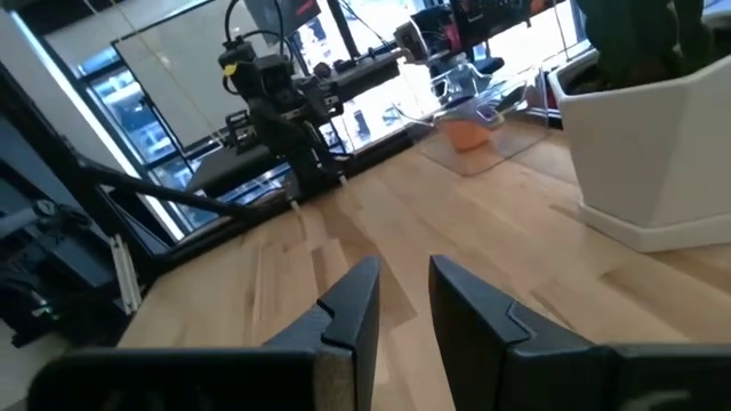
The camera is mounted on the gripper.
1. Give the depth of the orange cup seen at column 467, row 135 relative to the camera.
Its depth is about 58.1 centimeters.
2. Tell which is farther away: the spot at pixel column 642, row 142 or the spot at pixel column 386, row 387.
The spot at pixel column 386, row 387 is deeper.
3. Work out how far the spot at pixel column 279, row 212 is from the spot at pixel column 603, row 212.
Approximately 58.2 centimeters.
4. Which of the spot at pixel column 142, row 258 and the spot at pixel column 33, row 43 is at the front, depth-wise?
The spot at pixel column 142, row 258 is in front.
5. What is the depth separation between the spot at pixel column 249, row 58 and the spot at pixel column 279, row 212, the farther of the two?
17.3 centimeters more distance.
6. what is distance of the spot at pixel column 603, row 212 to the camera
31.3 centimeters from the camera.
